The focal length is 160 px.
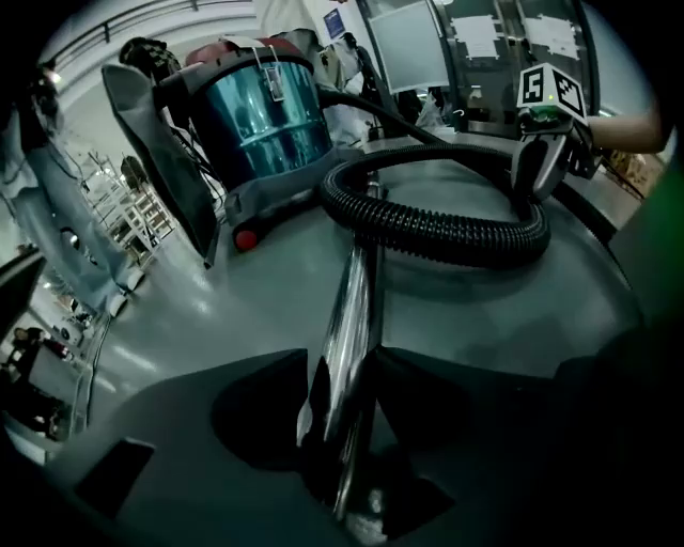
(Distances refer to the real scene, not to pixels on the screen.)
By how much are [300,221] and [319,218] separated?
1.49 inches

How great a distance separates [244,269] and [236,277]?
17 mm

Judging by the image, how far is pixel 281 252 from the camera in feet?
0.789

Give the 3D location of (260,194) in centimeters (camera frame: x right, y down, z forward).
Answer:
(-14.6, -13.9, 26.3)

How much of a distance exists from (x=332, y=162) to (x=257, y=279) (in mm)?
275

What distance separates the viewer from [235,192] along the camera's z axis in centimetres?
24.1

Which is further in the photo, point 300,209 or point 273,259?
point 300,209

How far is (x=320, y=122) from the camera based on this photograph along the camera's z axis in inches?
11.07

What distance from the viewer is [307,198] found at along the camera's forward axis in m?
0.334

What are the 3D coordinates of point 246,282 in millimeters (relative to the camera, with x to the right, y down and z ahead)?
(-132, 17, 209)

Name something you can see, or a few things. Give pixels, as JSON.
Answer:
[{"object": "blue vacuum cleaner", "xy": [262, 108]}, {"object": "metal tube", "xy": [353, 300]}]

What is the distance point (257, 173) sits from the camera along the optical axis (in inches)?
10.28

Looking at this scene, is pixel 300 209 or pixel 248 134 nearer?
pixel 248 134

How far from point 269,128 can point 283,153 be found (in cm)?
5.2

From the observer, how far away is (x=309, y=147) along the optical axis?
279 mm

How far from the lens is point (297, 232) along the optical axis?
0.896 feet

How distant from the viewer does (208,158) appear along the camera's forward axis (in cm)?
23.5
